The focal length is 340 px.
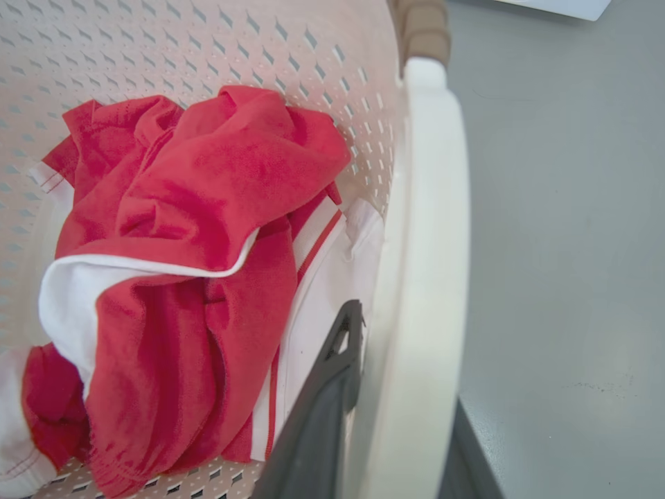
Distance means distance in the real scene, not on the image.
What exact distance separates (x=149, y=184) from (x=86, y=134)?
0.111 meters

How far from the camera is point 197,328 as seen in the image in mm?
156

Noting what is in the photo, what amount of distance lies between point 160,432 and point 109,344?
0.155 feet

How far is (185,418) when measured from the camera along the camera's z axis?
158 millimetres

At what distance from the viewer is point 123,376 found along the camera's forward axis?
145 mm

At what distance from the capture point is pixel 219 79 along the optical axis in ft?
0.639

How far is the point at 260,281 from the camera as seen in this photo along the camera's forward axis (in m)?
0.164

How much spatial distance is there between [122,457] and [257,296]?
8.4cm

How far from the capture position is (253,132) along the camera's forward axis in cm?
15.3

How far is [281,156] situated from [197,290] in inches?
2.79

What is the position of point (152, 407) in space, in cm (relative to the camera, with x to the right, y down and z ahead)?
(-7.6, 6.7, 15.2)

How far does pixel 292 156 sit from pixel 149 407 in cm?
12.4

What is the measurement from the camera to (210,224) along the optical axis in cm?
15.1

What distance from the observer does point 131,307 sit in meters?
0.145

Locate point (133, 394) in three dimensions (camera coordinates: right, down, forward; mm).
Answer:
(-82, 60, 148)

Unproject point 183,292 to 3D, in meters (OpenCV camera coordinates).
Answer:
(-0.066, 0.019, 0.158)

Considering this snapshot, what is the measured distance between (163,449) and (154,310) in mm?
63

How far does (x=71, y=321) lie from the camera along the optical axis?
143 mm

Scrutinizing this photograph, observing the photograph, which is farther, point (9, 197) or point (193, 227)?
point (9, 197)
